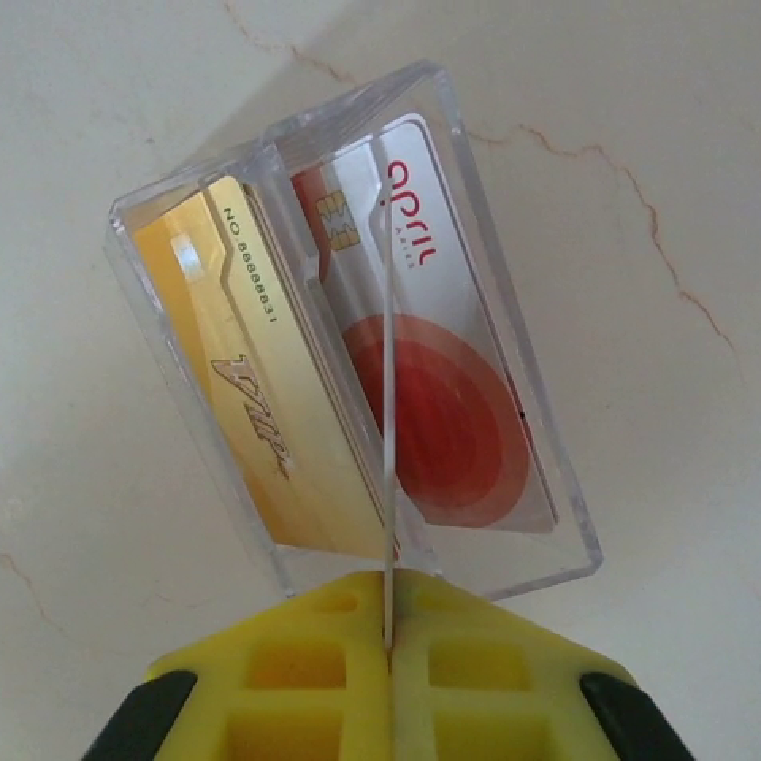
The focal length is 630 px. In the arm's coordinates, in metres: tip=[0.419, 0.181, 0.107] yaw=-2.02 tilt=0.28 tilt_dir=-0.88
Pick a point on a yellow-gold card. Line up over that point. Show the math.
Yellow-gold card: at (208, 257)
Going straight down, the gripper lands at: (349, 432)
Gap right in the picture ≈ -0.031 m
Gap up in the picture ≈ 0.049 m
Picture right, in the arm's axes = (cos(yaw), sin(yaw)) = (cos(-2.02), sin(-2.02)) = (-0.434, -0.901)
Picture up, in the arm's axes = (-sin(yaw), cos(yaw)) = (0.901, -0.434)
Move = gap right × picture right + gap up × picture up = -0.031 × (-0.434, -0.901) + 0.049 × (0.901, -0.434) = (0.058, 0.007) m
Goal = tip + move = (0.419, 0.181) + (0.058, 0.007) = (0.477, 0.188) m
Length of the move = √(0.058² + 0.007²) = 0.058 m
Lined up to begin with (within 0.02 m)? 0.058 ≥ 0.02, so no
